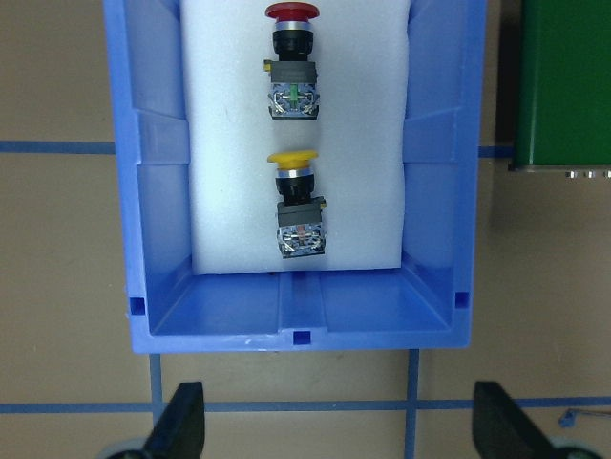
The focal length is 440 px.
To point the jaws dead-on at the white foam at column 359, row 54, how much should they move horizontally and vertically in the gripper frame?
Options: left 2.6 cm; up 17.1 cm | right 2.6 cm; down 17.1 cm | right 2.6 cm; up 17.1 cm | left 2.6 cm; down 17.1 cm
right 2.6 cm; up 17.1 cm
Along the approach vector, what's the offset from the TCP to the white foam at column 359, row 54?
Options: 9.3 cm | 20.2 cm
20.2 cm
